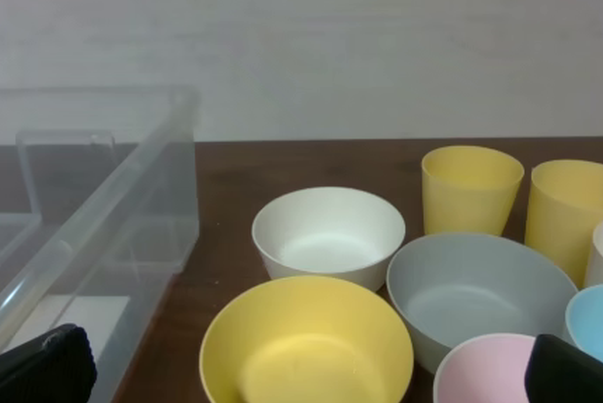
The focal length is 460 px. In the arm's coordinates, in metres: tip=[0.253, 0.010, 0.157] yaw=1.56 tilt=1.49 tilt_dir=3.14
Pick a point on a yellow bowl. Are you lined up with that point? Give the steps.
Yellow bowl: pixel (306, 362)
Where the gripper would land if it went straight down: below the picture
Gap right in the picture ≈ -0.013 m
Gap up in the picture ≈ 0.142 m
Picture right, in the arm's axes = (cos(yaw), sin(yaw)) = (cos(1.56), sin(1.56)) = (0.011, 1.000)
Picture up, in the arm's axes = (-sin(yaw), cos(yaw)) = (-1.000, 0.011)
Move = gap right · picture right + gap up · picture up = -0.013 · (0.011, 1.000) + 0.142 · (-1.000, 0.011) = (-0.142, -0.011) m
New position = tip + move = (0.253, 0.010) + (-0.142, -0.011) = (0.111, -0.001) m
Distance to move = √((-0.142)² + (-0.011)²) = 0.142 m
Lined up (within 0.02 m)? 0.142 ≥ 0.02, so no
